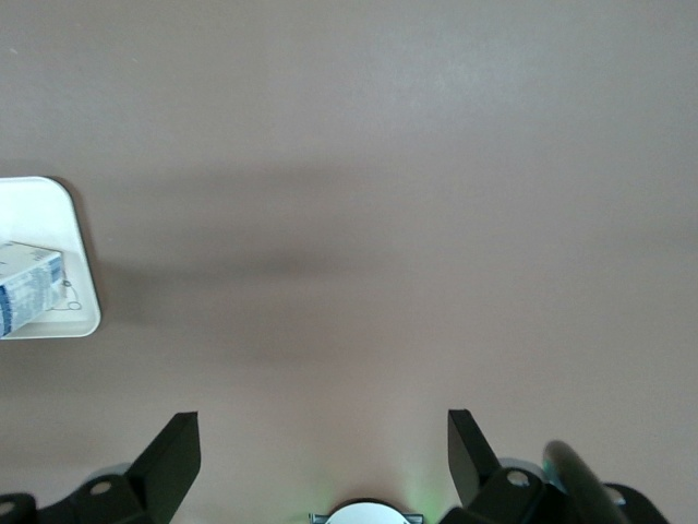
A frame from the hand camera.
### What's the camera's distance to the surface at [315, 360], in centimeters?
Somewhere near 59.5cm.

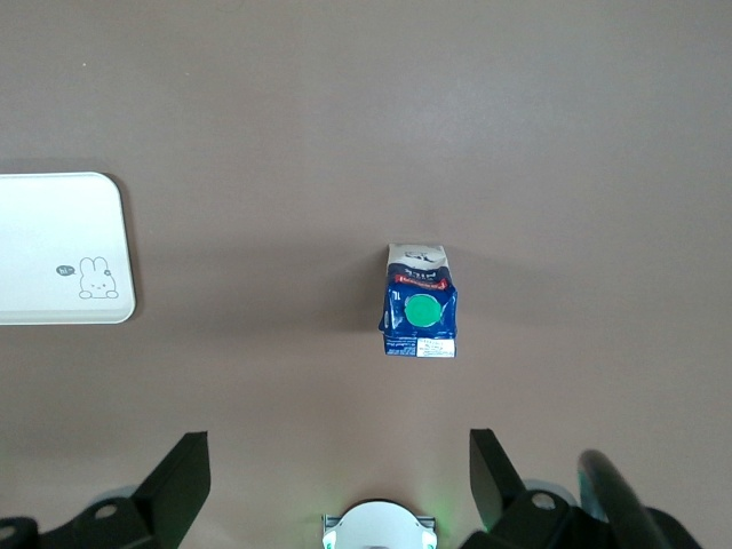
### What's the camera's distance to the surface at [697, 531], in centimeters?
Somewhere near 70.9cm.

